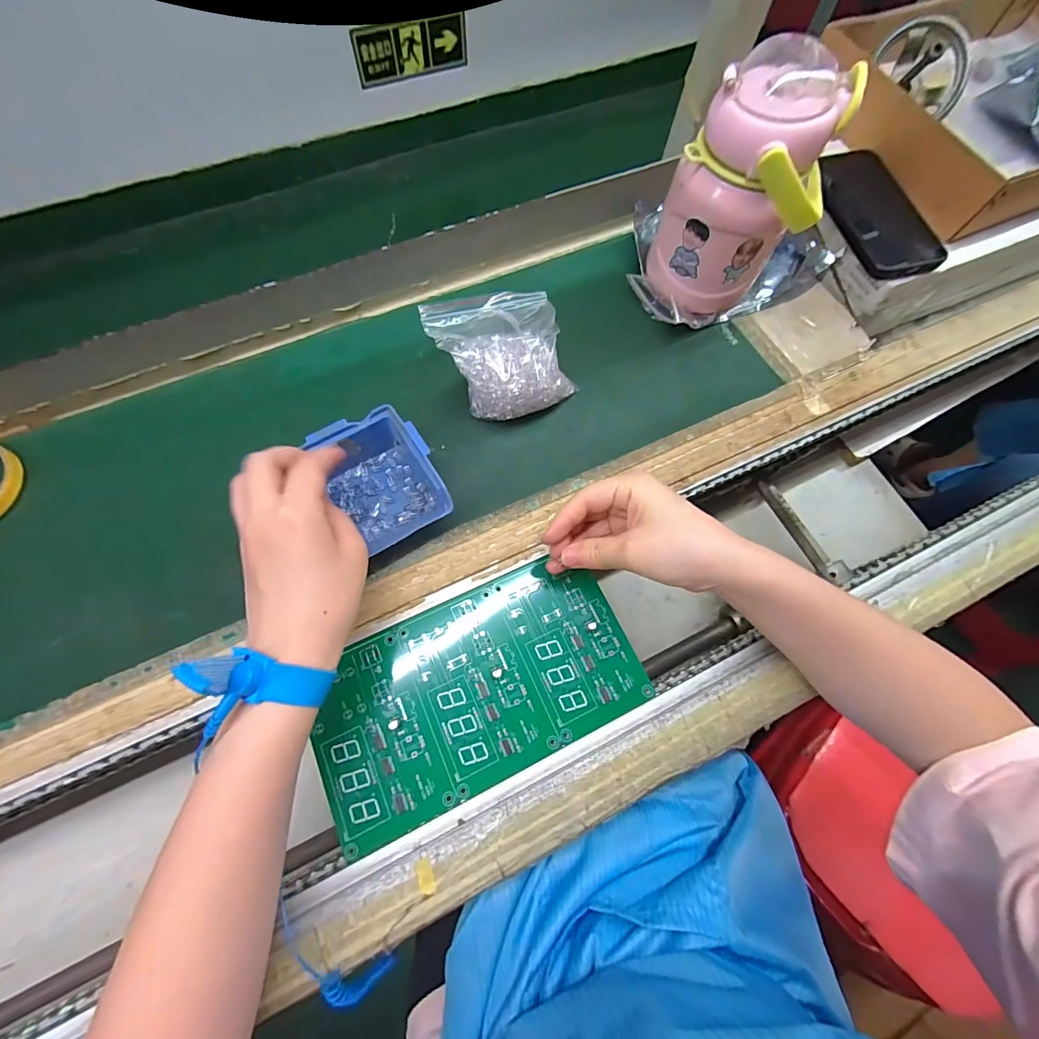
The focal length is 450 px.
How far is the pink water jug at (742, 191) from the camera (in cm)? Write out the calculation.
Edges: (806, 34), (700, 317)
Real size ~ 24.4 cm
Apparent size = sqrt((806 - 700)**2 + (317 - 34)**2) = 302 px
Distance from the camera = focal length * real size / apparent size = 450 * 24.4 / 302 = 36.4 cm
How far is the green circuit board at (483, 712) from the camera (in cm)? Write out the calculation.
Edges: (320, 775), (614, 613)
Real size ~ 23.9 cm
Apparent size = sqrt((614 - 320)**2 + (775 - 613)**2) = 336 px
Distance from the camera = focal length * real size / apparent size = 450 * 23.9 / 336 = 32.0 cm
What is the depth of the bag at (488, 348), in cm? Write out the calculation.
Edges: (482, 295), (516, 419)
Real size ~ 10.7 cm
Apparent size = sqrt((516 - 482)**2 + (419 - 295)**2) = 129 px
Distance from the camera = focal length * real size / apparent size = 450 * 10.7 / 129 = 37.3 cm
